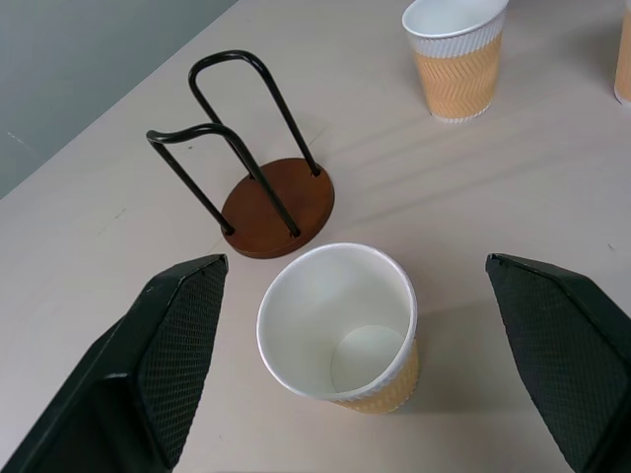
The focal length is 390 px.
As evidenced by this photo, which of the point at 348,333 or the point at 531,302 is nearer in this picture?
the point at 531,302

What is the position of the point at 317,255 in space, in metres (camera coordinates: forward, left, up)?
(0.201, 0.000, -0.008)

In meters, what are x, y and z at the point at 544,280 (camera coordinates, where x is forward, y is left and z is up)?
(0.079, -0.047, -0.008)

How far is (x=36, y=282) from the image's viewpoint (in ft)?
1.413

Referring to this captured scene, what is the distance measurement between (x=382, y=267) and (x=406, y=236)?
0.099m

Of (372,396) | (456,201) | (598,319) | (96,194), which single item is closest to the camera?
(598,319)

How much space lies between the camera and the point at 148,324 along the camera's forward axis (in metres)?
0.065

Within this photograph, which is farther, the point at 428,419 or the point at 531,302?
the point at 428,419

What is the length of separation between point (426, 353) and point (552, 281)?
0.170 meters

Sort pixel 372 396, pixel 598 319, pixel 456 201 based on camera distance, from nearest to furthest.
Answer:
1. pixel 598 319
2. pixel 372 396
3. pixel 456 201

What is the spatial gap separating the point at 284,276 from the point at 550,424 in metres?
0.136

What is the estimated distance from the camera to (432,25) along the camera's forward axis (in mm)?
301

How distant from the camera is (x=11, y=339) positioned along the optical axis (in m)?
0.393

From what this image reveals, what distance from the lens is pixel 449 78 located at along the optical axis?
0.289 m

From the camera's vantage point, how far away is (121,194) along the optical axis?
0.458 meters

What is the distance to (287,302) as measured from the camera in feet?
0.658

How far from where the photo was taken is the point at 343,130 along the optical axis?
0.374 m

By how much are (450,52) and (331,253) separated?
0.177m

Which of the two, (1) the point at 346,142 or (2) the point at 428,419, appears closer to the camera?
(2) the point at 428,419

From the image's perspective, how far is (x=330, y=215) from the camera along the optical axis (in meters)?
0.323

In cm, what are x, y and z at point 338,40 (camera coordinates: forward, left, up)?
(46.7, -2.6, 24.1)

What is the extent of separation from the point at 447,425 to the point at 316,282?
10.4 centimetres
